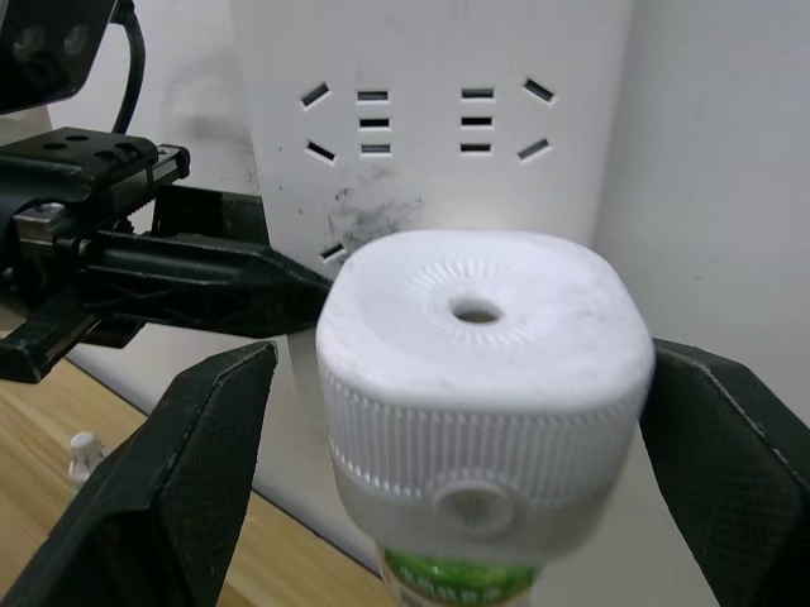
<question>I'm about to grab the heater at <482, 381>. How wide is it?
(a) 88 mm
(b) 50 mm</question>
<answer>(b) 50 mm</answer>
